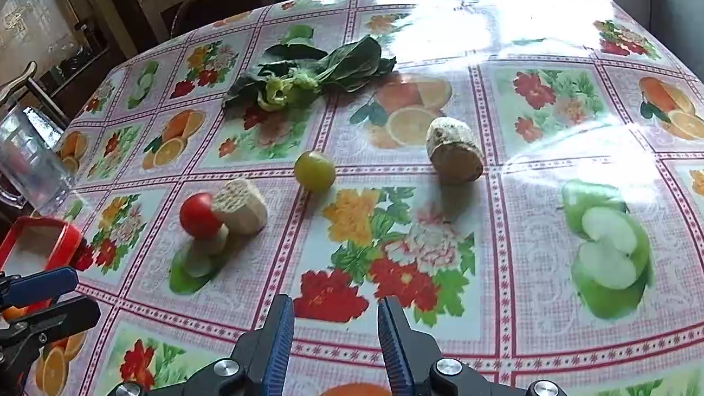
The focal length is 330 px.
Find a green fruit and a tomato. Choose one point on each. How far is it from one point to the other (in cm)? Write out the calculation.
Green fruit: at (312, 169), depth ≈ 20.9 cm
Tomato: at (198, 218), depth ≈ 20.6 cm
Difference across the image ≈ 8.1 cm
Depth difference = 20.9 - 20.6 = 0.3 cm
Distance = √(difference across the image² + depth difference²) = √(8.1² + 0.3²) = 8.1 cm
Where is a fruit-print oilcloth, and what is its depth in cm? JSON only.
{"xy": [595, 265], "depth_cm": 12.9}
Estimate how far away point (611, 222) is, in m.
0.135
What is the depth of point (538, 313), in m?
0.132
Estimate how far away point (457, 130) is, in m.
0.179
